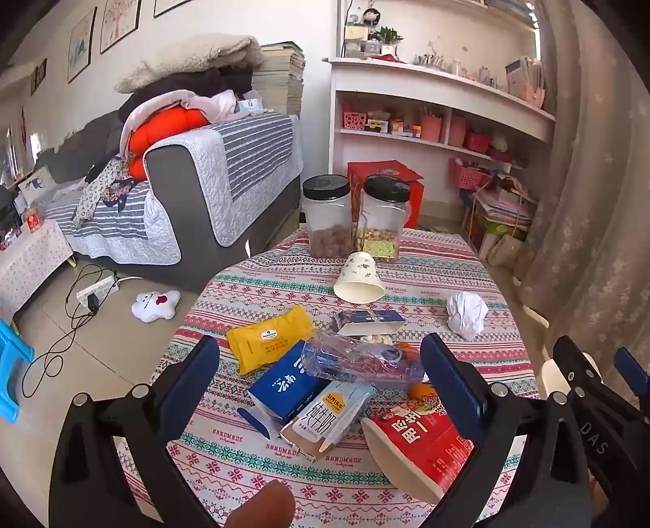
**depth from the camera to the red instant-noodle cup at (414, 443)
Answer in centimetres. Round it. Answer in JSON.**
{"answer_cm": 18}

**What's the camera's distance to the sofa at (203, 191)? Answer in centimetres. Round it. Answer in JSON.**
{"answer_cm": 51}

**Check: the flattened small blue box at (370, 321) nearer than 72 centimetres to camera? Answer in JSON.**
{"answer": true}

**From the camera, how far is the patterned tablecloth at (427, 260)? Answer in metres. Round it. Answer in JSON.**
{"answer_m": 0.53}

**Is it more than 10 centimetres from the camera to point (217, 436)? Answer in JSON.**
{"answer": true}

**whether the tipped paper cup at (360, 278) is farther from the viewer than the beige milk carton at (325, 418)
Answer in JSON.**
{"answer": true}

